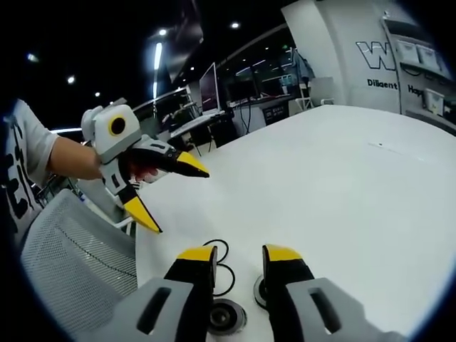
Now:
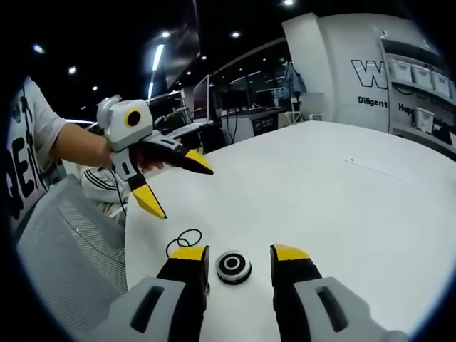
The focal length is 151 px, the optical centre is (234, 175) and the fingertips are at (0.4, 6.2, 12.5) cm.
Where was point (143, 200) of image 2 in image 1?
[135, 215]
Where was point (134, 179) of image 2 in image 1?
[124, 191]
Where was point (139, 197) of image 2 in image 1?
[130, 212]
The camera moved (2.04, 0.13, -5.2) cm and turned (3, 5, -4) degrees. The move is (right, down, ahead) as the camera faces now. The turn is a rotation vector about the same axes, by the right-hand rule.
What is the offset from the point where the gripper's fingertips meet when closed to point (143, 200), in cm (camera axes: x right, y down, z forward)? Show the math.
In image 1: (135, 215)
Lens distortion: too large to triangulate
Depth: about 14.5 cm
Right of the camera: about -10.2 cm
Down from the camera: about 2.8 cm
From the fingertips = (right, down, depth) - fingertips = (-10.2, 2.8, 14.5) - (0.4, 6.2, 12.5) = (-10.6, -3.4, 2.0) cm
Between the fingers? no
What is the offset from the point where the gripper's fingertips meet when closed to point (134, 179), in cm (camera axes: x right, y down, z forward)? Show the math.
In image 1: (124, 191)
Lens distortion: too large to triangulate
Depth: about 15.9 cm
Right of the camera: about -12.6 cm
Down from the camera: about 0.5 cm
From the fingertips = (right, down, depth) - fingertips = (-12.6, 0.5, 15.9) - (0.4, 6.2, 12.5) = (-13.0, -5.7, 3.4) cm
Between the fingers? no
